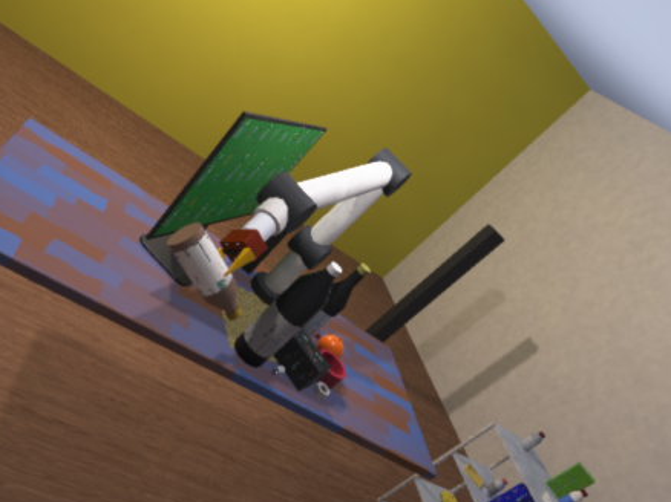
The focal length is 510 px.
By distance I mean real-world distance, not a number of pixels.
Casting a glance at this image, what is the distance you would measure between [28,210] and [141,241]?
0.268m

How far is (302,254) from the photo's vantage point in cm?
140.1

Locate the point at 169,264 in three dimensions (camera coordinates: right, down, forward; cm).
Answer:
(-40.5, 3.1, 122.0)

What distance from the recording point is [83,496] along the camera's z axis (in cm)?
150.9

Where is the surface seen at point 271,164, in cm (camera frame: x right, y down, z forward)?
(-16.0, -21.5, 128.1)

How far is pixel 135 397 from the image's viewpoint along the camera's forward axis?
194.5cm

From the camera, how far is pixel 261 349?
3.797 feet

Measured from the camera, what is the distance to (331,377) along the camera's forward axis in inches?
52.68

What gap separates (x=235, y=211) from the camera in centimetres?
135.7

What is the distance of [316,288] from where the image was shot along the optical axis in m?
1.108

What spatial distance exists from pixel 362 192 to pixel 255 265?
421 millimetres

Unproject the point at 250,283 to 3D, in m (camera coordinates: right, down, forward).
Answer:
(-0.247, 0.095, 1.470)

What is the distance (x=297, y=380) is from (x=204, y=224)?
1.465ft

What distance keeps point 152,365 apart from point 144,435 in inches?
14.30

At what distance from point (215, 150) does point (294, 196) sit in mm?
182

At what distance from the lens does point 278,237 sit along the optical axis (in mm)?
1457

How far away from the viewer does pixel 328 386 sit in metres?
1.356
